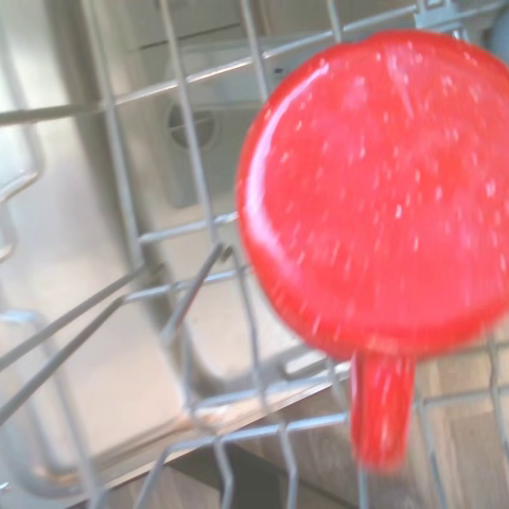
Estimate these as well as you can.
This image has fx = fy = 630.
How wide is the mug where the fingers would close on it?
8.1 cm
